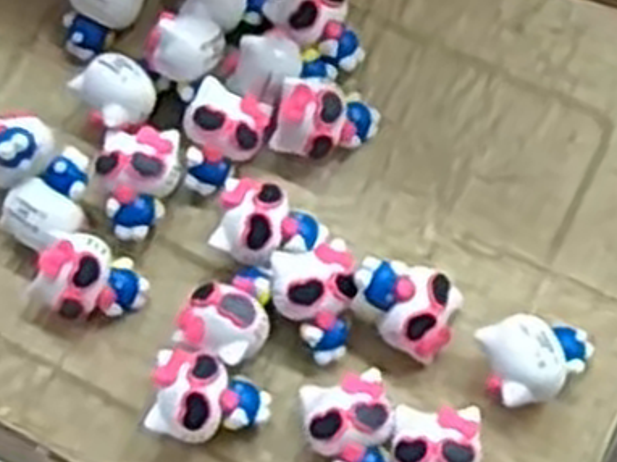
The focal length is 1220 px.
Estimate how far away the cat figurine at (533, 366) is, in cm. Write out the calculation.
Edges: (478, 344), (593, 345)
True size ≈ 3.4 cm
Apparent size = √((593 − 478)² + (345 − 344)²) = 115 px
Depth = focal length × true size / apparent size = 1220 × 3.4 / 115 = 36.1 cm
